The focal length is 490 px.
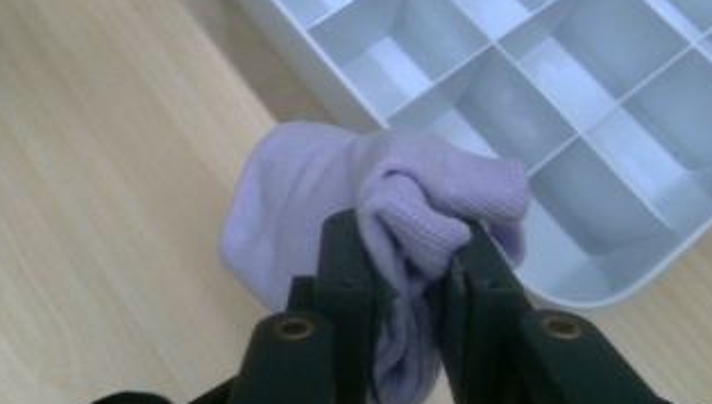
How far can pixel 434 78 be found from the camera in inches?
11.73

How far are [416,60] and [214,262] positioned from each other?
169mm

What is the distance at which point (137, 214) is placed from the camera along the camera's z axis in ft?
0.92

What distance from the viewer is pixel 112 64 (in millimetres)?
304

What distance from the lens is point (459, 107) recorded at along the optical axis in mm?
294

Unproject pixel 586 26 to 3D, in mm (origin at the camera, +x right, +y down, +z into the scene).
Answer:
(136, -104, 294)

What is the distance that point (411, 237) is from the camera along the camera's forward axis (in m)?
0.09

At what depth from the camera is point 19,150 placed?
0.950 ft

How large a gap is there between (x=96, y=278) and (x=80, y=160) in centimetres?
7.2

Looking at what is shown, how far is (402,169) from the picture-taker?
9.6cm

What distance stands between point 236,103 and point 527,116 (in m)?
0.17

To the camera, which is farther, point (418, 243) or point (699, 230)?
point (699, 230)

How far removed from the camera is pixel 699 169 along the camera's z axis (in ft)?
0.93

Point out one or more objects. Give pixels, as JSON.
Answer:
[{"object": "bunched lilac sock", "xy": [370, 198]}]

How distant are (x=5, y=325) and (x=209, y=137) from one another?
0.15m

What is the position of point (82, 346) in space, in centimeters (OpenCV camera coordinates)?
(-14.8, 7.8, 26.2)

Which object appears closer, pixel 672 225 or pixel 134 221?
pixel 672 225

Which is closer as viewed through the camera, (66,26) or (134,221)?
(134,221)
